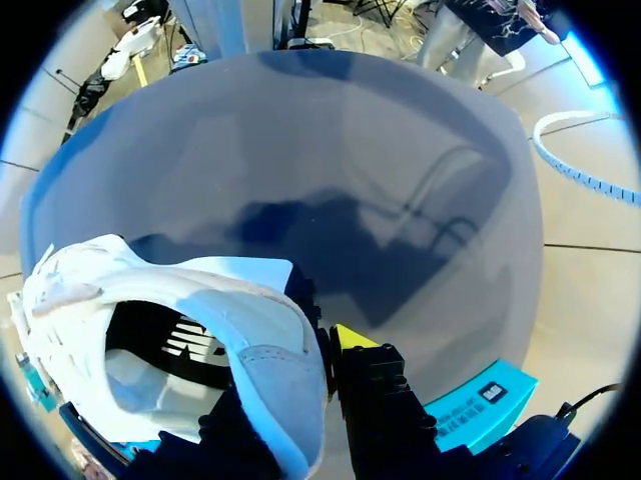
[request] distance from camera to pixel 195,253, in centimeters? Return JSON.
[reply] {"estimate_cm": 21.8}
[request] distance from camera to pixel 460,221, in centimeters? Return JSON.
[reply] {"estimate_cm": 27.1}
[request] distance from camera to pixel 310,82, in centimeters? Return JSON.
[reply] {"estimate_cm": 23.0}
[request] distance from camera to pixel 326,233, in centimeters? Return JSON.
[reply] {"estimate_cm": 24.0}
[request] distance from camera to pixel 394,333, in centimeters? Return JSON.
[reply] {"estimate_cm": 26.0}
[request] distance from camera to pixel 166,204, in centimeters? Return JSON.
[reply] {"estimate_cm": 21.0}
